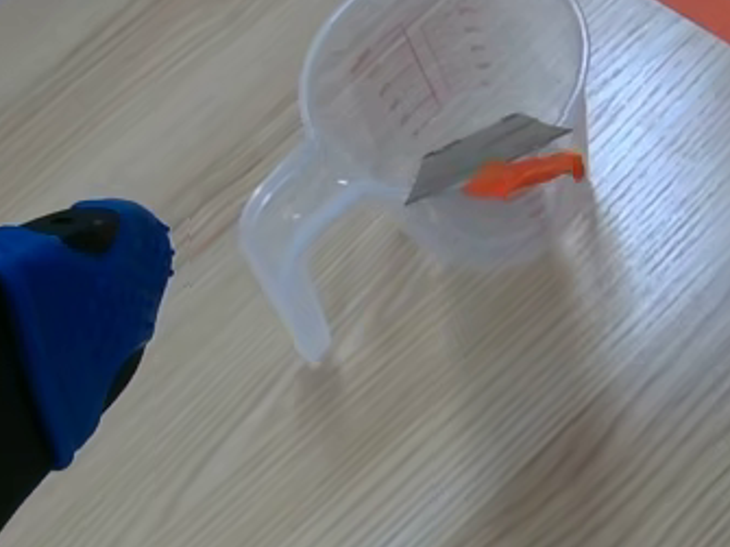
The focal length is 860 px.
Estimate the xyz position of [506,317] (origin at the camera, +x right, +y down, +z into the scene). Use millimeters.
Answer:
(52, 16, 315)

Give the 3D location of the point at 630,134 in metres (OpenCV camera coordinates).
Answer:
(0.105, -0.055, 0.328)

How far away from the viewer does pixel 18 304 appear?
3.53 inches

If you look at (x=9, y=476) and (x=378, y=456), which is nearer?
(x=9, y=476)

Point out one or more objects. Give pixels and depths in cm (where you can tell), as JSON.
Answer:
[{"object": "empty cup", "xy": [447, 107], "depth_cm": 33.9}, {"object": "strip", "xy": [469, 168]}]

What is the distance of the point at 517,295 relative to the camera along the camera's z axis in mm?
317

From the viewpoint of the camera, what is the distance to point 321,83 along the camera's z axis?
11.08 inches

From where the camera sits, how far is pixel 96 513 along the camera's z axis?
33.8cm

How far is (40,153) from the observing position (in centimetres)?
42.9

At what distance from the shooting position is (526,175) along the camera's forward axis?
0.259 m

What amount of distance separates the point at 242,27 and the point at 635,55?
0.631 ft

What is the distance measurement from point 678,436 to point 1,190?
1.078 feet

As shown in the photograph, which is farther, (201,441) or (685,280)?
(201,441)

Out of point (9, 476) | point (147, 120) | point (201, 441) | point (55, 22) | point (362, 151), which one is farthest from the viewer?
point (55, 22)

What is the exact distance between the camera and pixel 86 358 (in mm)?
101

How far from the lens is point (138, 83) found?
427mm

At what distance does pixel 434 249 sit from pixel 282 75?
0.409 feet

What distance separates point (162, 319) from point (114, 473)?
63 millimetres
